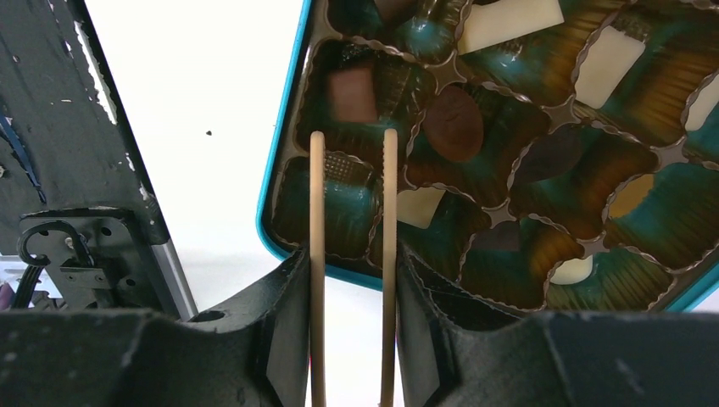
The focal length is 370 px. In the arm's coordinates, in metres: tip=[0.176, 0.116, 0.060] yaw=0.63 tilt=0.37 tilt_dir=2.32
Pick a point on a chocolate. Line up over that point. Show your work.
Chocolate: pixel (453, 125)
Going straight down, the gripper lands at: (353, 246)
Gap right in the image ≈ 0.038 m
Gap up in the image ≈ 0.044 m
Image right, in the arm's axes = (cos(yaw), sin(yaw)) = (cos(0.63), sin(0.63)) = (0.808, 0.589)
Image up, in the arm's axes = (-sin(yaw), cos(yaw)) = (-0.589, 0.808)
Move = gap right × image right + gap up × image up = 0.038 × (0.808, 0.589) + 0.044 × (-0.589, 0.808) = (0.005, 0.058) m
Goal = tip + move = (0.176, 0.116) + (0.005, 0.058) = (0.181, 0.174) m
Length of the move = √(0.005² + 0.058²) = 0.058 m
Lined up before moving (within 0.02 m)? 0.058 ≥ 0.02, so no
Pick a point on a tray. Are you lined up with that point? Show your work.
Tray: pixel (630, 153)
Going straight down, the gripper lands at: (353, 246)
Gap right in the image ≈ 0.105 m
Gap up in the image ≈ 0.037 m
Image right, in the arm's axes = (cos(yaw), sin(yaw)) = (cos(0.63), sin(0.63)) = (0.808, 0.589)
Image up, in the arm's axes = (-sin(yaw), cos(yaw)) = (-0.589, 0.808)
Move = gap right × image right + gap up × image up = 0.105 × (0.808, 0.589) + 0.037 × (-0.589, 0.808) = (0.063, 0.092) m
Goal = tip + move = (0.176, 0.116) + (0.063, 0.092) = (0.239, 0.208) m
Length of the move = √(0.063² + 0.092²) = 0.112 m
Lined up (within 0.02 m)? 0.112 ≥ 0.02, so no
